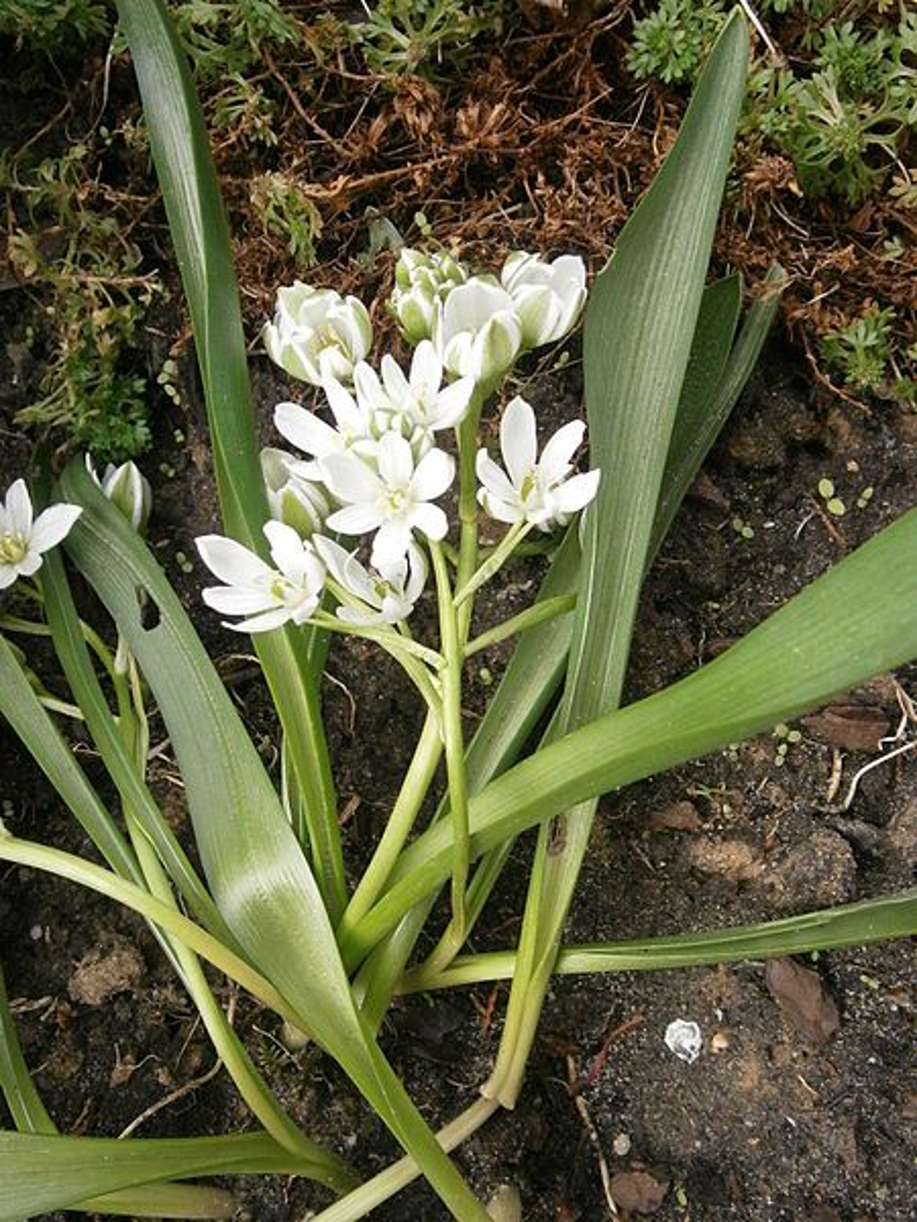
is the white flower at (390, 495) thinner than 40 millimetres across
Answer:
Yep.
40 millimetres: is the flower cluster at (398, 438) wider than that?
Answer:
Yep.
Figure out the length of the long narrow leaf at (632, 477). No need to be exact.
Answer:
276 millimetres.
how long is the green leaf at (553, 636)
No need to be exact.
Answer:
222 millimetres.
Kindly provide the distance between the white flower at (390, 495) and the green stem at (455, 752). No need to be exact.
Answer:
62 millimetres.
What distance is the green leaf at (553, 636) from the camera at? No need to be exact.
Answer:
494 millimetres.
